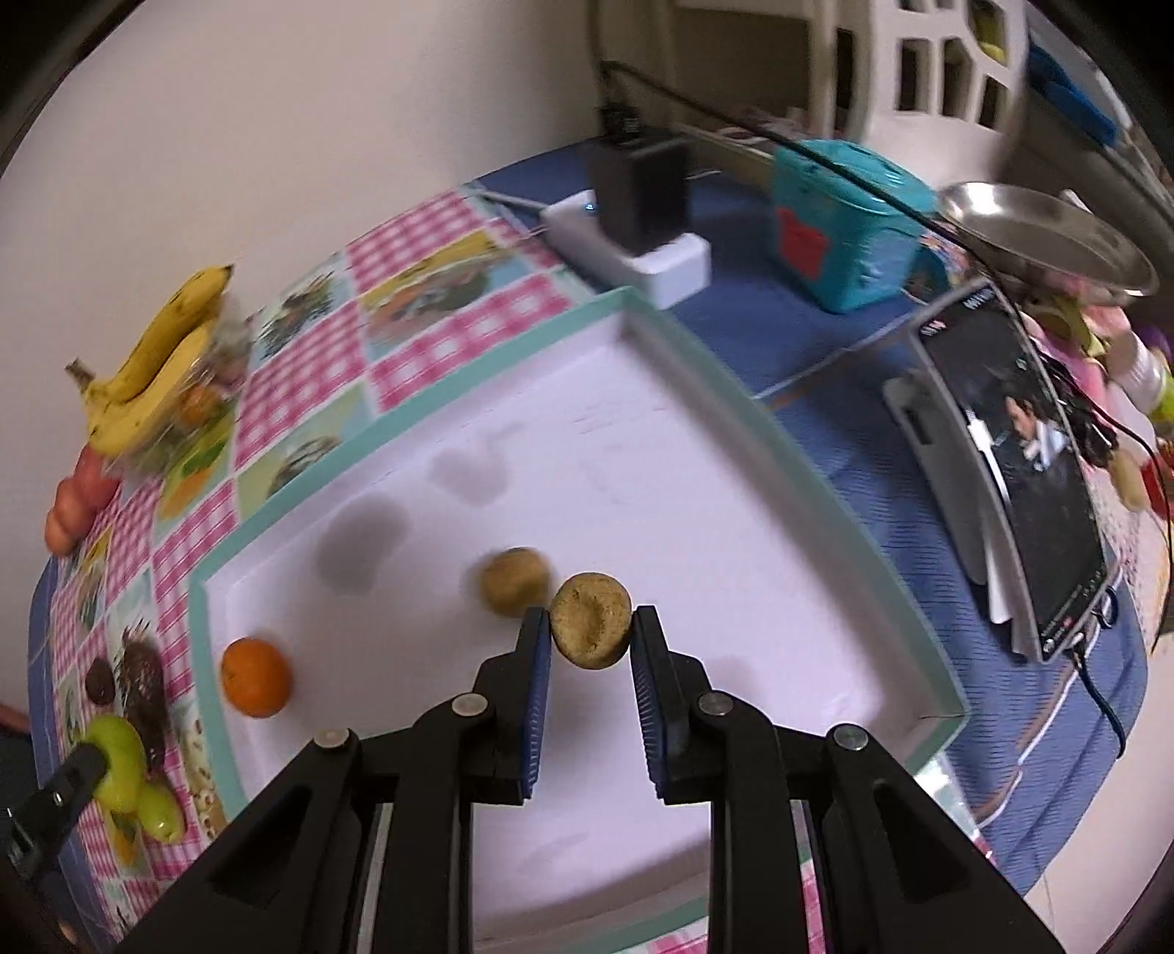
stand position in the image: (939, 477)
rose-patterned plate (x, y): not found
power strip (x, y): (675, 266)
